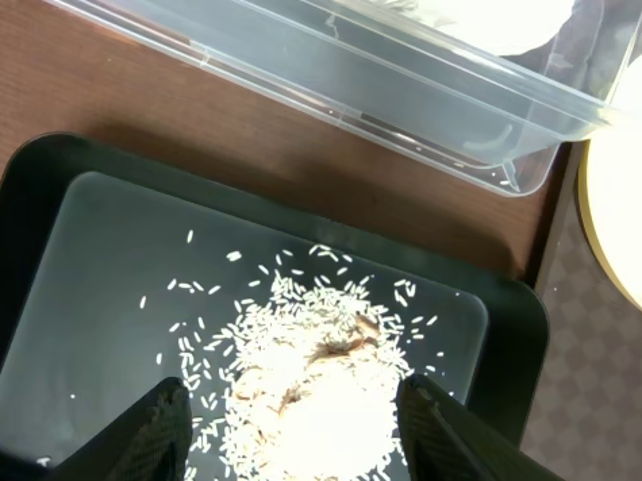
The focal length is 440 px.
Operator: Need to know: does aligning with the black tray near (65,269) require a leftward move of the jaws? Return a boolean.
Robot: true
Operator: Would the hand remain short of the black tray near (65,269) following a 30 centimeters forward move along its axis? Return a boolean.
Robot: false
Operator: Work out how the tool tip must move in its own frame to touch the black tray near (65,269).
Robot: left: 12.2 centimeters; down: 4.5 centimeters; forward: 13.6 centimeters
